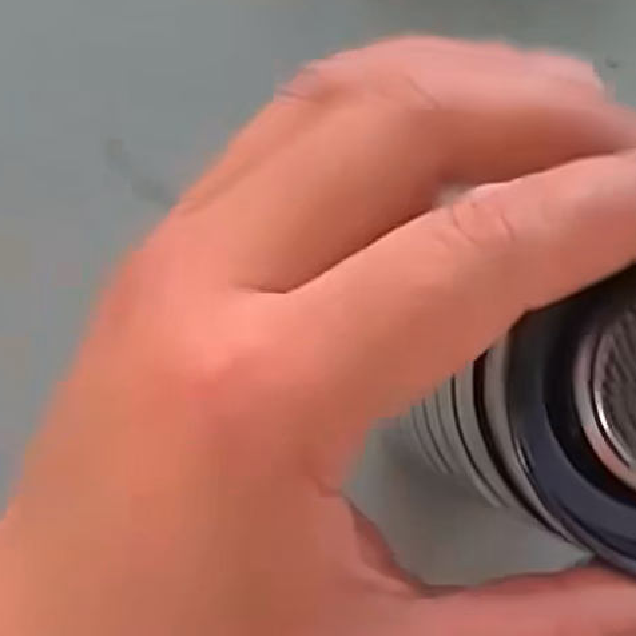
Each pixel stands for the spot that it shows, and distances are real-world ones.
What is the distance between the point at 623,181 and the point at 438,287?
33 mm

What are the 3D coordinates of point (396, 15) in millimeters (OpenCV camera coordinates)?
(35, -134, 382)

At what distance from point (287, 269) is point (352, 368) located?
0.069 ft

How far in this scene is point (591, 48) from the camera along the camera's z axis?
1.280 feet

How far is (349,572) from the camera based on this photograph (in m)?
0.134

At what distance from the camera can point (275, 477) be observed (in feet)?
0.400

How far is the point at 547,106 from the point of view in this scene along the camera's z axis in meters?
0.138

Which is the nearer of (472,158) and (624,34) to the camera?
(472,158)

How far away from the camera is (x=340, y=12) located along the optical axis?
38.1cm

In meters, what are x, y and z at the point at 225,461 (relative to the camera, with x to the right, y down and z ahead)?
(-0.012, 0.020, 0.120)

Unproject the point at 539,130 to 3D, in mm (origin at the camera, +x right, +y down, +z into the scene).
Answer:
(36, -30, 136)

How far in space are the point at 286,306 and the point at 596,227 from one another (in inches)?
1.85

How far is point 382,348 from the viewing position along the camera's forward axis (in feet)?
0.388

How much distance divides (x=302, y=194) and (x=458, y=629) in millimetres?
74

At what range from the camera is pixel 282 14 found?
38.0 cm

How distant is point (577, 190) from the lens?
0.123 m

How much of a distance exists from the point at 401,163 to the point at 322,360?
34mm

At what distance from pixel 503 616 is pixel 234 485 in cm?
5.2

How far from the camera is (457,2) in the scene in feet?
1.260

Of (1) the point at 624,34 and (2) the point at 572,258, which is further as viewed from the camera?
(1) the point at 624,34
